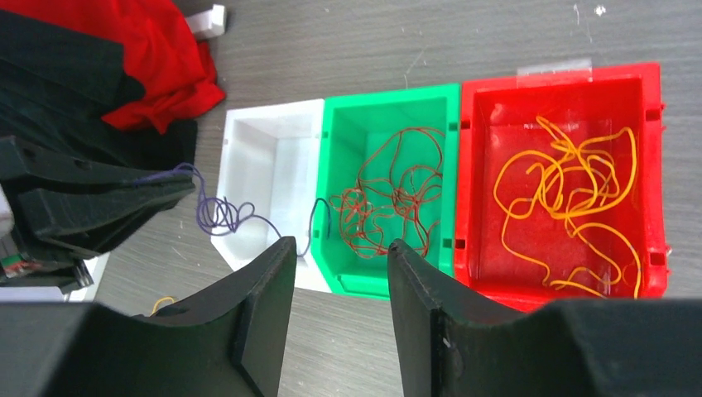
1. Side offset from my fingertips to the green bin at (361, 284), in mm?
Around 17 mm right.
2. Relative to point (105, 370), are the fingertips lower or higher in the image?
In the image, the fingertips appear higher than point (105, 370).
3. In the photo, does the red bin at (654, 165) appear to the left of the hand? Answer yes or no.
no
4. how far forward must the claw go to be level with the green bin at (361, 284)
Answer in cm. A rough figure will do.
The green bin at (361, 284): 7 cm.
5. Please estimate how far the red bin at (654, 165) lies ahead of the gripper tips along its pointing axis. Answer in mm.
That'd be 72 mm.
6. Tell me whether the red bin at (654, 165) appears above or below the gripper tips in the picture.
The red bin at (654, 165) appears above the gripper tips in the picture.
